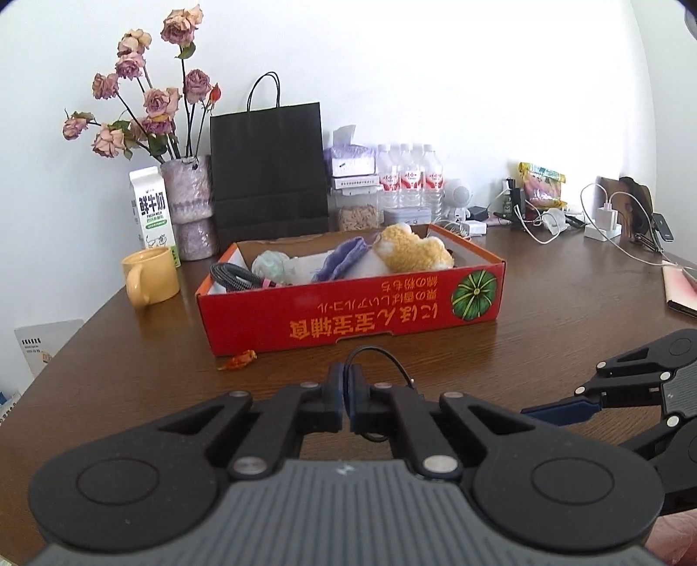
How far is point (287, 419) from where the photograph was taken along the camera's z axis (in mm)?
78

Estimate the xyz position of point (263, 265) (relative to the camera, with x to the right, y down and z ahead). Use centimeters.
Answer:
(-12.0, -3.7, 46.4)

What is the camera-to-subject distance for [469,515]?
43 mm

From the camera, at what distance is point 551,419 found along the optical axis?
170 mm

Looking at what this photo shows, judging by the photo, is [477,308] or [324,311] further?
[477,308]

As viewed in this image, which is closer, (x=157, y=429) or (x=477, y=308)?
(x=157, y=429)

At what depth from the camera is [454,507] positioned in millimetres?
45

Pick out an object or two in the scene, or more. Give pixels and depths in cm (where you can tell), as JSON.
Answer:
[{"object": "paper bag", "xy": [268, 169], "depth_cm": 66.6}, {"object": "table", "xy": [566, 305], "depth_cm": 37.5}, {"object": "plush toy", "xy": [411, 252], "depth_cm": 34.2}, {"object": "vase", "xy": [191, 209], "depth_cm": 65.2}, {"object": "mug", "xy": [150, 279], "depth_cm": 45.4}, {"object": "coiled cable", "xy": [233, 276]}]

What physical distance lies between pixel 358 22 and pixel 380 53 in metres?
0.114

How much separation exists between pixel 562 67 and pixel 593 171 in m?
0.418

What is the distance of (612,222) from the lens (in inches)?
25.73

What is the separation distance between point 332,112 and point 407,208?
314 mm

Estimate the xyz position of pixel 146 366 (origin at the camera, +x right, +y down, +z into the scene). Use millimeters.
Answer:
(-223, 85, 307)

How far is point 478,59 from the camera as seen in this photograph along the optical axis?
0.728 m

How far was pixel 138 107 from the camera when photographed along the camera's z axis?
2.048 feet

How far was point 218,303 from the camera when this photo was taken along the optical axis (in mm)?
295

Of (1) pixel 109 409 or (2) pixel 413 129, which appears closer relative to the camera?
(1) pixel 109 409

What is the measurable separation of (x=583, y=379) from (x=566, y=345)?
62mm
